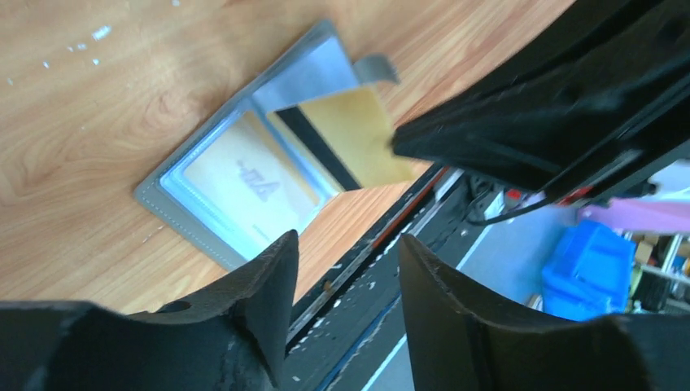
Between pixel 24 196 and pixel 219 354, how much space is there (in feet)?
0.517

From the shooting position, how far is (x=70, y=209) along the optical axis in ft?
0.551

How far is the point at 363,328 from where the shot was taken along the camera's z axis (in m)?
0.344

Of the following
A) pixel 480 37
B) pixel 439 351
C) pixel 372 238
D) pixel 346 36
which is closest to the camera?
pixel 439 351

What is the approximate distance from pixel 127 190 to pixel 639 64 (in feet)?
0.745

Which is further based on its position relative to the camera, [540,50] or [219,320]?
[540,50]

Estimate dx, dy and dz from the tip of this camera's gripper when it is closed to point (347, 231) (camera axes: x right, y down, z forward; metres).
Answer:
(-0.002, 0.010, 0.149)

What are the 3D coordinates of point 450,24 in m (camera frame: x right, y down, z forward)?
(0.092, -0.163, 0.326)

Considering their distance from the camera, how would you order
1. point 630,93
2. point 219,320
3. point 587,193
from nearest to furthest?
point 219,320 → point 630,93 → point 587,193

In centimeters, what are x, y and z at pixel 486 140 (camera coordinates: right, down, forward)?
(6.4, -2.8, 16.6)

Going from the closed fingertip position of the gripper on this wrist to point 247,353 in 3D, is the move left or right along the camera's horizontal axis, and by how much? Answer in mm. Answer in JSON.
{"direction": "left", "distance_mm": 22}

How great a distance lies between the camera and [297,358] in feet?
0.967

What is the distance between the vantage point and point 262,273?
0.097 meters

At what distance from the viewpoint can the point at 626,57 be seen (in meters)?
0.120

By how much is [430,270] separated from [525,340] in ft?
0.183

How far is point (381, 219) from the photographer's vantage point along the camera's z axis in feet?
1.079

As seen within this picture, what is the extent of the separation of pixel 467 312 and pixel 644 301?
175.68 inches

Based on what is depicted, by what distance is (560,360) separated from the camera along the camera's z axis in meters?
0.044

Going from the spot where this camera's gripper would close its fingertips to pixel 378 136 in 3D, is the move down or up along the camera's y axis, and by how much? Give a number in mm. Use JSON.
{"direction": "up", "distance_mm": 49}

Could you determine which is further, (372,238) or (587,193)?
(372,238)

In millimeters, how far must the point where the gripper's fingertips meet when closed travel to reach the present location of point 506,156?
91

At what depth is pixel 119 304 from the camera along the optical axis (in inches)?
7.58

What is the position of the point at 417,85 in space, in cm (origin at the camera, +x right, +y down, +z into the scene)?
(6.0, -10.1, 31.5)

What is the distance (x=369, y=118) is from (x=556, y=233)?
0.657 m

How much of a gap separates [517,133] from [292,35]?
0.150 meters

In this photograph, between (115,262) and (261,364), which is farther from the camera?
(115,262)

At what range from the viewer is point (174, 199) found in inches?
7.52
